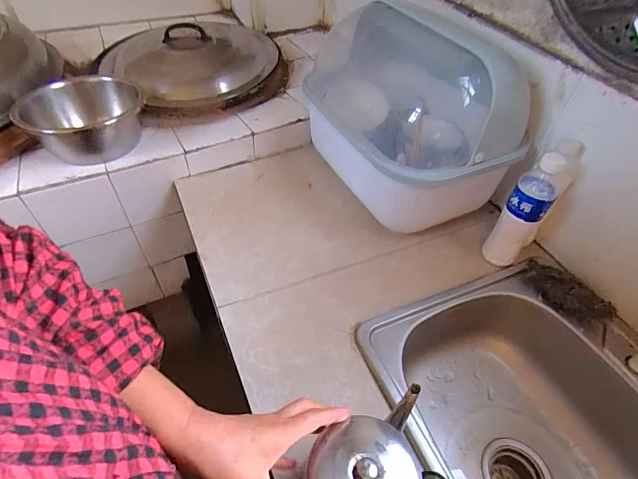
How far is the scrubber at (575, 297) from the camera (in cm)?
67.4
